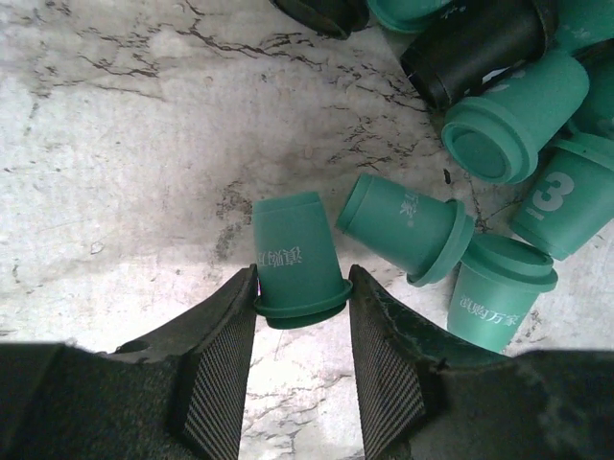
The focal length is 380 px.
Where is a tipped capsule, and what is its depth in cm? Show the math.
Pixel: (293, 244)
Edges: (287, 195), (308, 325)
Size in pixels = sqrt((308 - 287)^2 + (325 - 195)^2) = 132 px
Real size: about 4.5 cm
Depth = focal length * real size / size in pixels = 380 * 4.5 / 132 = 13.0 cm
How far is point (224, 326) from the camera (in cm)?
8.7
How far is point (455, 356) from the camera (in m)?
0.07
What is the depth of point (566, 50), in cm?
13.1
